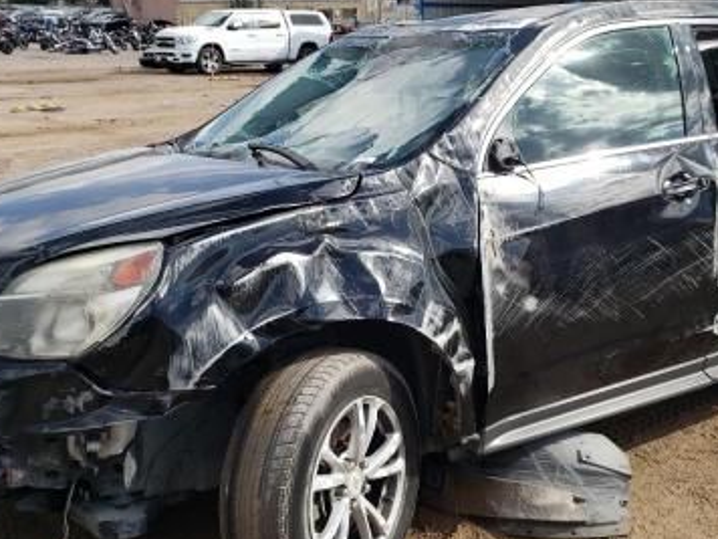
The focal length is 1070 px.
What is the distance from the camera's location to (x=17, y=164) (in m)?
12.4

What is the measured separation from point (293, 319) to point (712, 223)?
1913 millimetres

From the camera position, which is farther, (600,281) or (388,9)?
(388,9)

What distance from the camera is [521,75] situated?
3768 mm

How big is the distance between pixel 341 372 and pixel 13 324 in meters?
0.92

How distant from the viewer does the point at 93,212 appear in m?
3.26

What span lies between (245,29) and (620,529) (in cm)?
2857

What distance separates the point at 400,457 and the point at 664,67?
1.95 metres

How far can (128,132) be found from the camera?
616 inches

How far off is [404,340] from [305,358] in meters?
0.37

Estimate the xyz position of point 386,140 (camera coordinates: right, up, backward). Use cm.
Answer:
(9, 44, -368)

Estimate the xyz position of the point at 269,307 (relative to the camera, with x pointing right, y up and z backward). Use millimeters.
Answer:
(-250, -107, -3008)

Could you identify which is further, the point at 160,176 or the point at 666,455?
the point at 666,455

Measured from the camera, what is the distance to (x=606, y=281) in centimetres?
376

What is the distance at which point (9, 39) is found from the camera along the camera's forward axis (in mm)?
45668

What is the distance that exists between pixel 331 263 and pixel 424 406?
62 cm

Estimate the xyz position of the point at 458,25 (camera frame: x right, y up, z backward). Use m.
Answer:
(0.40, 0.97, -4.27)

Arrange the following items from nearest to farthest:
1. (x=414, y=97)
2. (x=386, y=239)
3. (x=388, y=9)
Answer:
(x=386, y=239), (x=414, y=97), (x=388, y=9)

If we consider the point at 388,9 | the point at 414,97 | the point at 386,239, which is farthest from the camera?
the point at 388,9

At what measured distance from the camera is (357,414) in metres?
3.20

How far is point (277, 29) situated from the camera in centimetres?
3146

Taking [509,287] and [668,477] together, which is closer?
[509,287]

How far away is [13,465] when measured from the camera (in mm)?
2924
